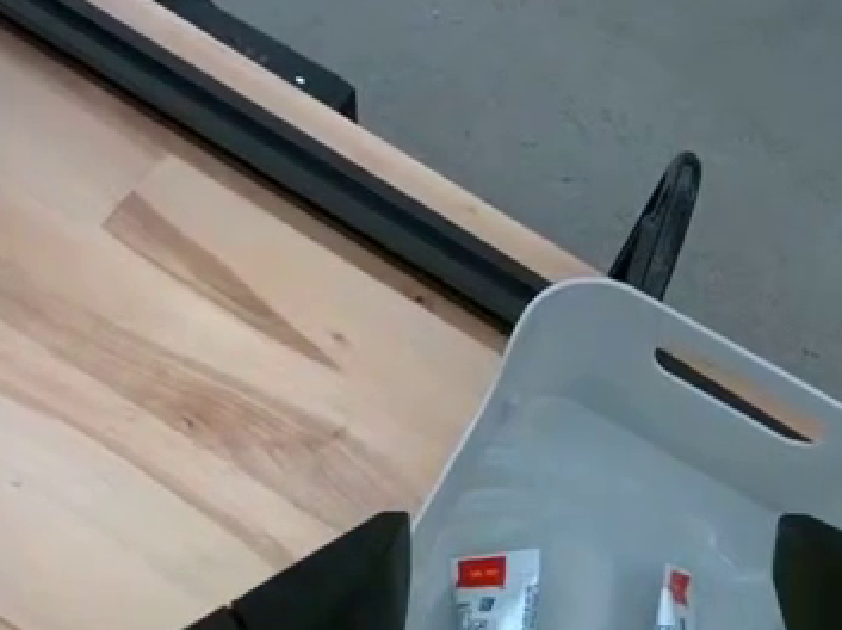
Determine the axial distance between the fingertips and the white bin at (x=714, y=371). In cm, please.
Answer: 13
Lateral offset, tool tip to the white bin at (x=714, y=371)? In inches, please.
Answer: right by 2
